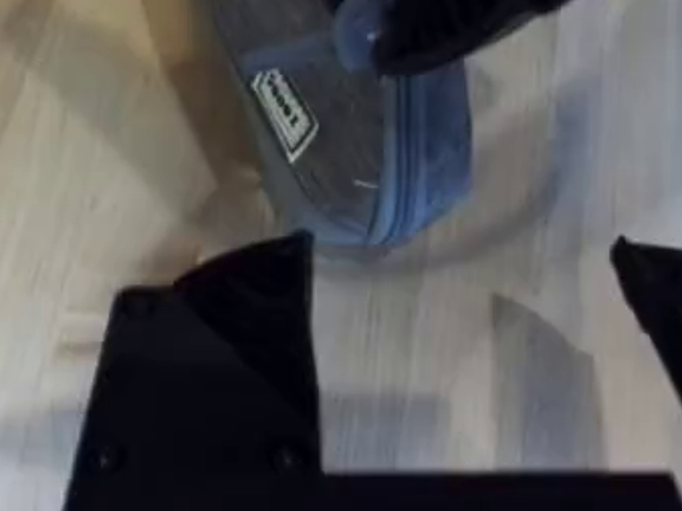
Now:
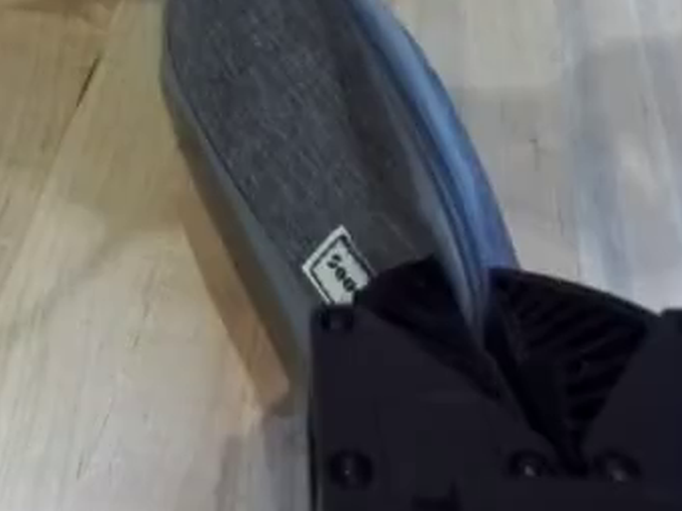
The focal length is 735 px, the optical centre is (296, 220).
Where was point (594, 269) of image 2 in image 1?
[567, 49]
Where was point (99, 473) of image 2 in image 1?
[108, 210]
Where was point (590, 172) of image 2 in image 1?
out of view
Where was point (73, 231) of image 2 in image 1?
[86, 18]
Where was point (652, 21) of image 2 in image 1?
out of view
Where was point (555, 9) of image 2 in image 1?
out of view
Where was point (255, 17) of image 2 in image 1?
out of view
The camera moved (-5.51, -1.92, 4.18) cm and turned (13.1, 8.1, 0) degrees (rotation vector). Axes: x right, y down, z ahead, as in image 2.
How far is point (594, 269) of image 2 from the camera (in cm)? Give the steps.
Same point in image 1: (567, 49)
Lens distortion: small
Corrected for the turn = (567, 49) rotated by (-13.1, -8.1, 0) degrees = (449, 224)
Shift in x = 449 - 594 = -145 px
Pixels from centre = 449 - 296 = 153 px
Depth = (focal length × move right - pixels from centre × move ahead) / shift = (735 × (-5.51) - 153 × 4.18) / (-145) = (-4049.85 - 639.54) / (-145) = -4689.39 / (-145) = 32.3 cm
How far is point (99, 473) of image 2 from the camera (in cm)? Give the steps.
Same point in image 1: (108, 210)
Lens distortion: small
Corrected for the turn = (108, 210) rotated by (-13.1, -8.1, 0) degrees = (-14, 385)
Shift in x = -14 - 99 = -113 px
Pixels from centre = -14 - 296 = -310 px
Depth = (focal length × move right - pixels from centre × move ahead) / shift = (735 × (-5.51) - (-310) × 4.18) / (-113) = (-4049.85 - (-1295.8)) / (-113) = -2754.05 / (-113) = 24.4 cm
